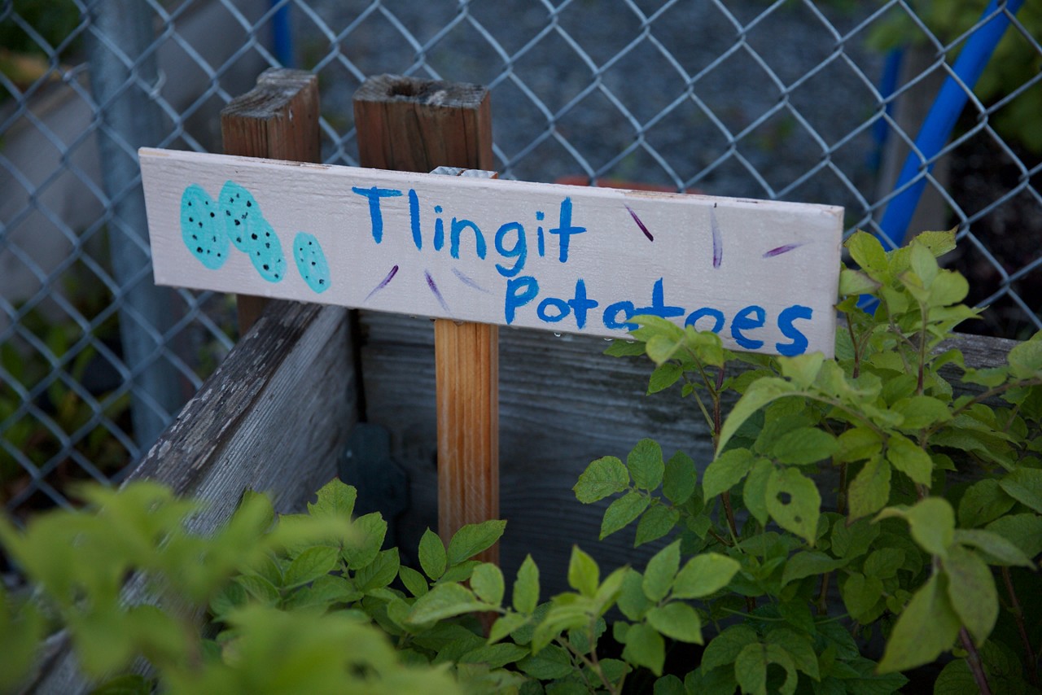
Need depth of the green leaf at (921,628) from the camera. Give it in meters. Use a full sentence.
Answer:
The estimated depth of the green leaf at (921,628) from the camera is 0.807 m.
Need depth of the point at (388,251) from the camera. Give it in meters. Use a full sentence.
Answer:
The estimated depth of the point at (388,251) from the camera is 1.015 m.
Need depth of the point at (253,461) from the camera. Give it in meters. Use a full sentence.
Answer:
The estimated depth of the point at (253,461) from the camera is 1.063 m.
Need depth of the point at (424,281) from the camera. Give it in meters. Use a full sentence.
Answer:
The estimated depth of the point at (424,281) from the camera is 1.017 m.
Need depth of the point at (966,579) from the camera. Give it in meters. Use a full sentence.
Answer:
The estimated depth of the point at (966,579) from the camera is 0.811 m.
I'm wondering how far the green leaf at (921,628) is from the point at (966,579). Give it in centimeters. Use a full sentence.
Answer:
The distance of the point at (966,579) from the green leaf at (921,628) is about 3.9 cm.
